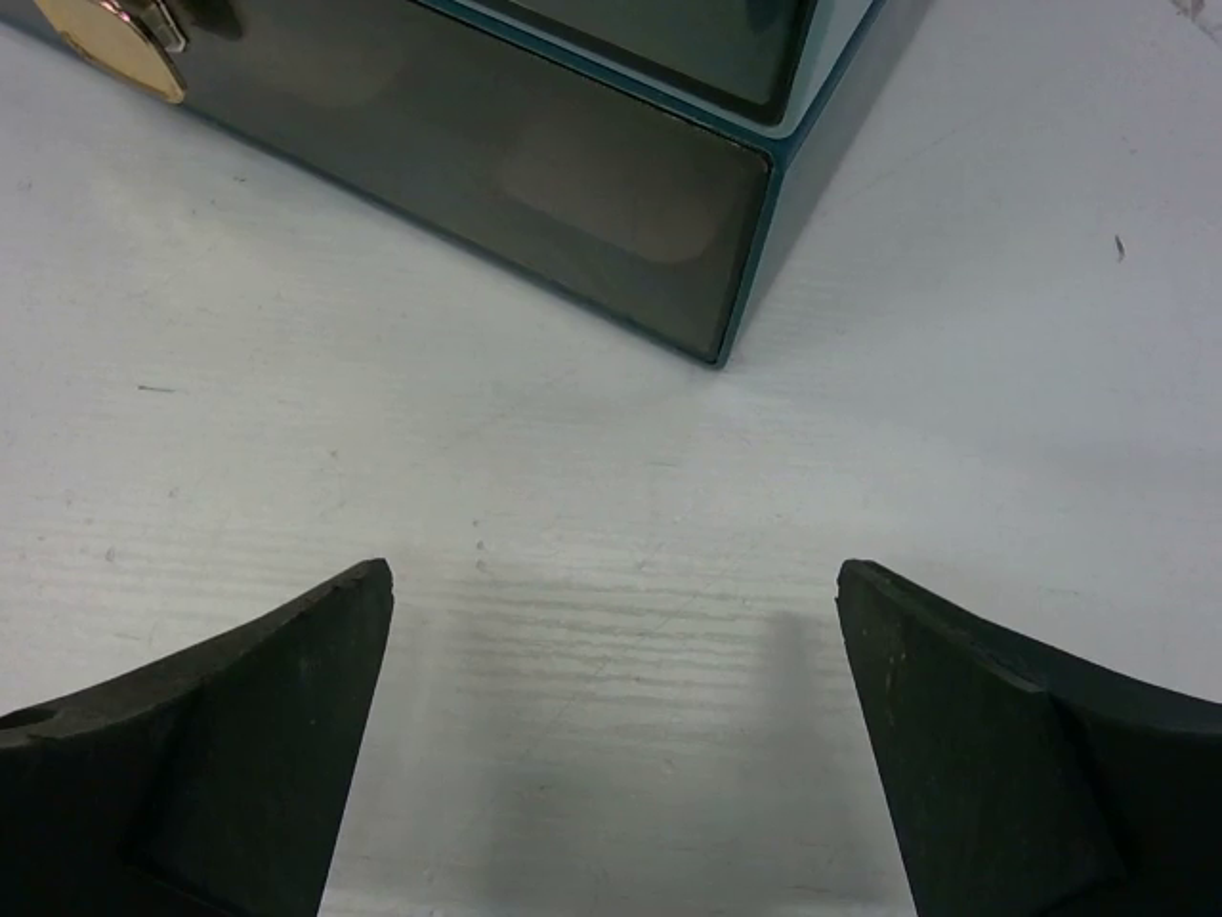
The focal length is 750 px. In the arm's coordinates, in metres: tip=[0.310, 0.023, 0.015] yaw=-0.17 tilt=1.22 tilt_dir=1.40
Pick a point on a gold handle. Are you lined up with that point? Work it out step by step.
Gold handle: at (117, 48)
Where the gripper would land if lowered straight down: (612, 611)
Gap right in the picture: about -0.117 m
Gap up in the picture: about 0.128 m
Picture right, in the arm's axes = (cos(yaw), sin(yaw)) = (cos(-0.17), sin(-0.17)) = (0.986, -0.169)
Picture up, in the arm's axes = (-sin(yaw), cos(yaw)) = (0.169, 0.986)
Move = gap right * picture right + gap up * picture up = -0.117 * (0.986, -0.169) + 0.128 * (0.169, 0.986) = (-0.094, 0.146) m
Goal = tip + move = (0.310, 0.023) + (-0.094, 0.146) = (0.216, 0.169) m
Distance to move = sqrt((-0.094)^2 + 0.146^2) = 0.174 m
Lined up (within 0.02 m)? 0.174 >= 0.02, so no
